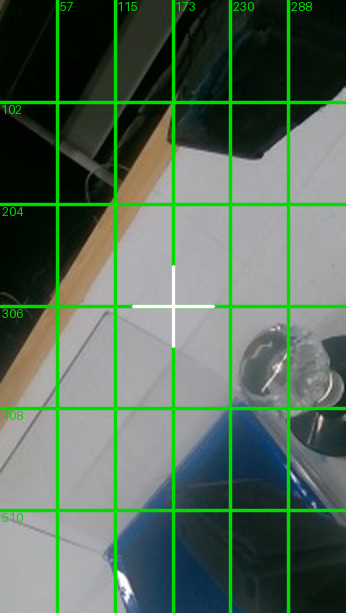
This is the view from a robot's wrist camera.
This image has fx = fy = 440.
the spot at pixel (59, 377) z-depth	403 mm
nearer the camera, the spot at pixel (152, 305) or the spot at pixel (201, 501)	the spot at pixel (201, 501)
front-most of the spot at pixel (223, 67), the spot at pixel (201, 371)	the spot at pixel (223, 67)
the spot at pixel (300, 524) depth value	74 mm
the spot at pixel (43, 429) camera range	224 mm
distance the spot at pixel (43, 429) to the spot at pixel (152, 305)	139 mm
